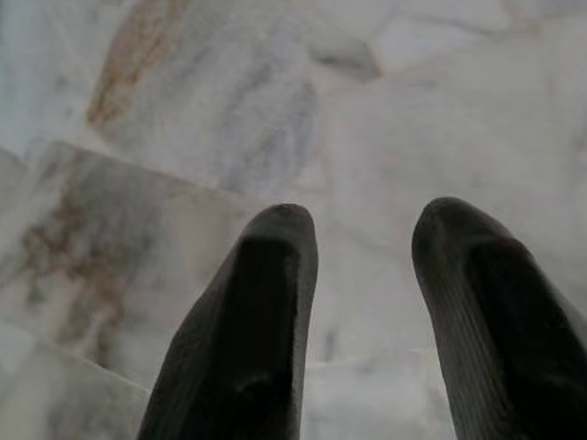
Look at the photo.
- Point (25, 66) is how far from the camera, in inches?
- 38.5 in
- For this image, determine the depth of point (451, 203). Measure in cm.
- 9.7 cm
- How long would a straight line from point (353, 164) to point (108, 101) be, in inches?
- 18.1 in
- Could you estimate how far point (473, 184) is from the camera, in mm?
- 694 mm
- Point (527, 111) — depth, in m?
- 0.683 m
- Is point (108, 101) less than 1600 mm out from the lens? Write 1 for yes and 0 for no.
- 1
